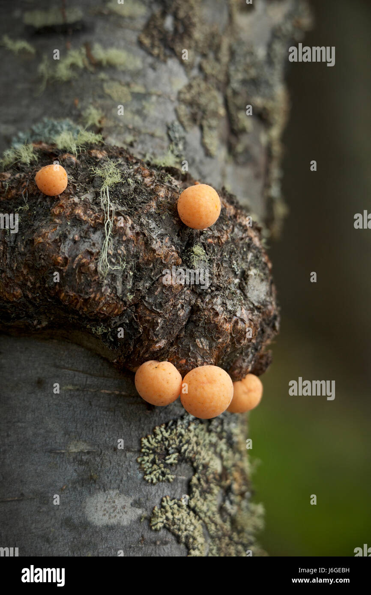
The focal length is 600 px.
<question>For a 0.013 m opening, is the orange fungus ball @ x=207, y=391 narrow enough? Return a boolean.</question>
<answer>False</answer>
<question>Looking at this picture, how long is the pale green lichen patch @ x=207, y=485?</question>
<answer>0.080 m</answer>
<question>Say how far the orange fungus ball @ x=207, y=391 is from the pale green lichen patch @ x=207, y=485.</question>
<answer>0.076 m</answer>
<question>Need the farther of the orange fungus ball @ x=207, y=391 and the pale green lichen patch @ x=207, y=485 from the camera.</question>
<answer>The pale green lichen patch</answer>
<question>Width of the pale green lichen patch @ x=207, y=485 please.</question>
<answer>0.057 m</answer>
